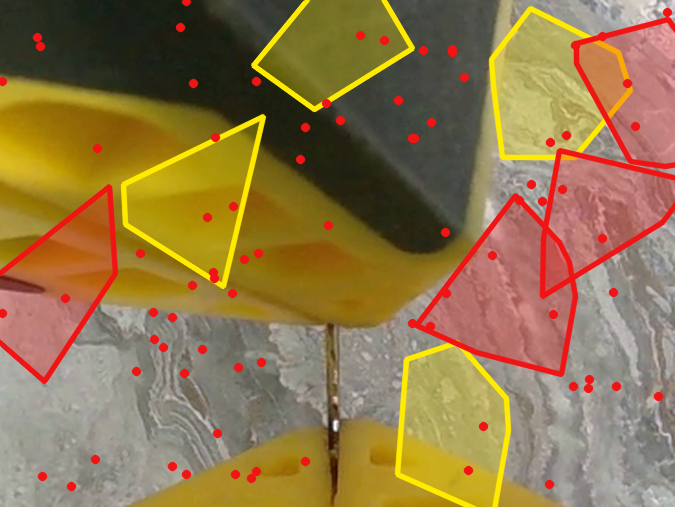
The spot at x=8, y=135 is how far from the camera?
The depth is 39 millimeters.

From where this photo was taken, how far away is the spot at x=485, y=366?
Estimated at 296 millimeters.

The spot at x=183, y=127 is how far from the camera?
Depth: 36 millimeters.

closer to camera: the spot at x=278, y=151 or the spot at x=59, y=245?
The spot at x=278, y=151 is closer.

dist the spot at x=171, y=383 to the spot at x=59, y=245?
approx 191 millimeters

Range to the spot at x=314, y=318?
About 76 millimeters.

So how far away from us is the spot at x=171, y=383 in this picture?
I'd say 244 millimeters.

